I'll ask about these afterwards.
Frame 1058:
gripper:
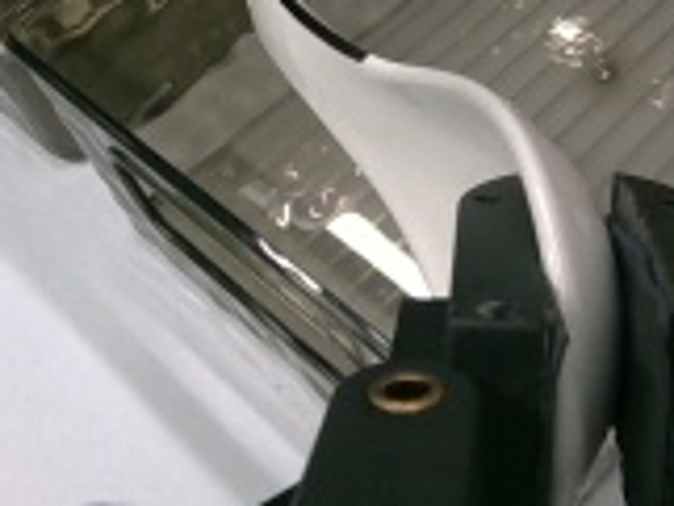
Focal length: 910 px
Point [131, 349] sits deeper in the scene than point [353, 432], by 0.185 m.
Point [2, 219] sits 0.285 m from the camera.
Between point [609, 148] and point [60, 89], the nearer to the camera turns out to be point [60, 89].
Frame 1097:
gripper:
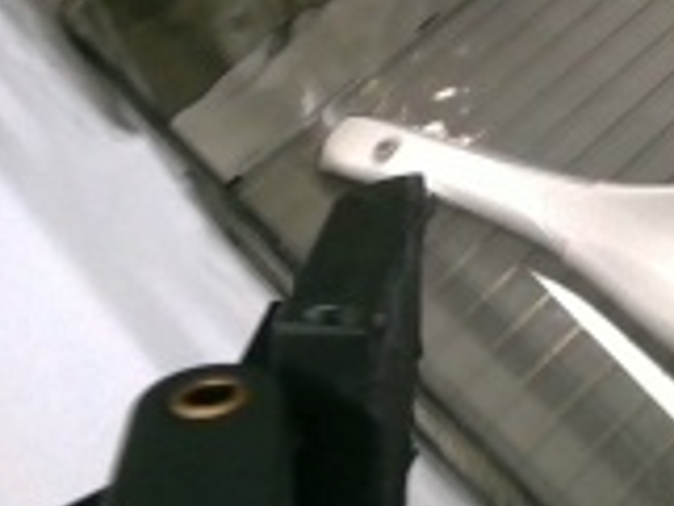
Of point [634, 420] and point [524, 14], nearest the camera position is point [634, 420].
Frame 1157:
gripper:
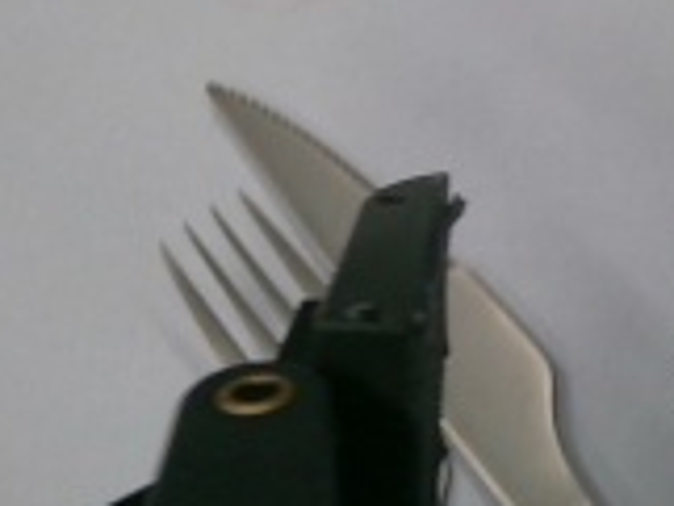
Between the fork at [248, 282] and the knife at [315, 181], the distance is 0.024 m.
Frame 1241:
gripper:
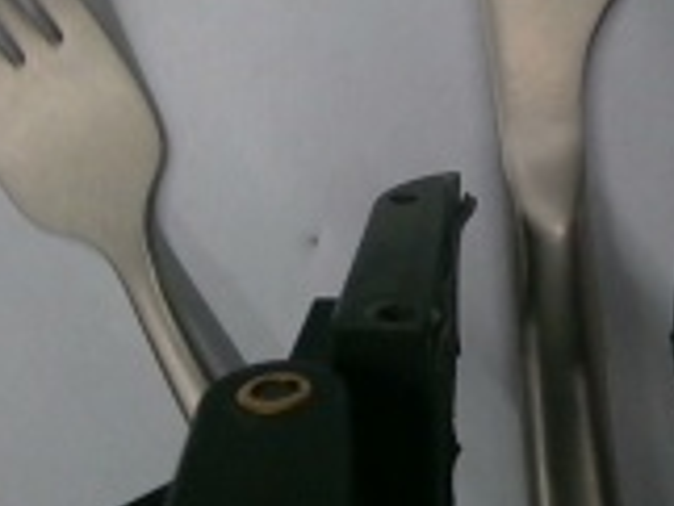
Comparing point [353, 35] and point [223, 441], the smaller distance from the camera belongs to point [223, 441].
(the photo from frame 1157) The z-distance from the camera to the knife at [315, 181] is 0.184 m.
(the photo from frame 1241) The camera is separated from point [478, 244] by 0.120 m.
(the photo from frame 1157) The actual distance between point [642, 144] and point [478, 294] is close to 0.043 m.
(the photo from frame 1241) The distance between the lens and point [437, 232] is 0.088 m.
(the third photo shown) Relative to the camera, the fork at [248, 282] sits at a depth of 0.179 m.
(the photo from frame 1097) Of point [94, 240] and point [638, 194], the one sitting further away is point [94, 240].
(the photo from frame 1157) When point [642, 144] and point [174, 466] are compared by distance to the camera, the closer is point [174, 466].
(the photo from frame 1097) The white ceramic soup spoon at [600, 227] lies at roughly 0.195 m from the camera.
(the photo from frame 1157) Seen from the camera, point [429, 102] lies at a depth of 0.186 m.
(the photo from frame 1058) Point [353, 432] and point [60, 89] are 0.153 m apart.
